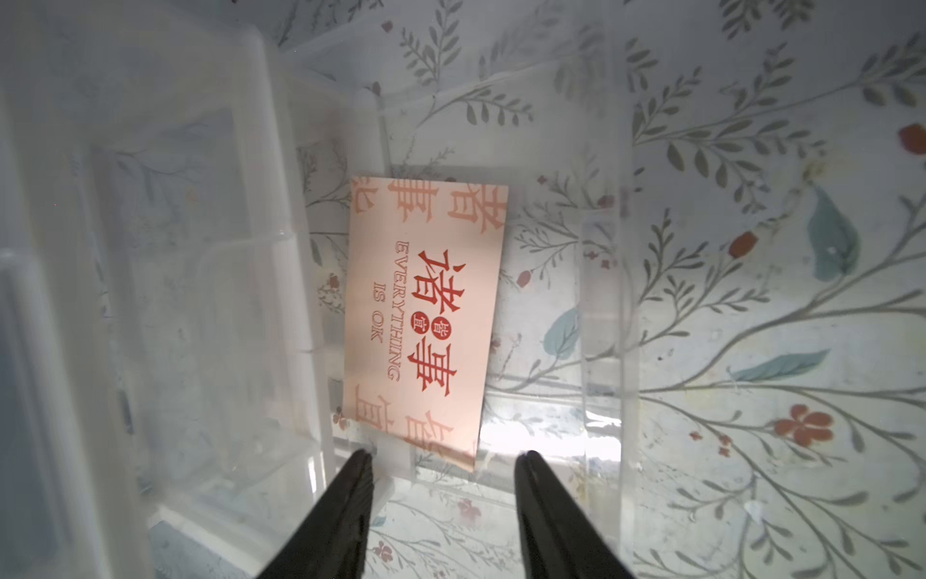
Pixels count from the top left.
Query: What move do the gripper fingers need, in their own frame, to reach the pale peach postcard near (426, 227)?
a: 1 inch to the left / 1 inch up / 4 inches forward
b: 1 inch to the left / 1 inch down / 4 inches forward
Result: a
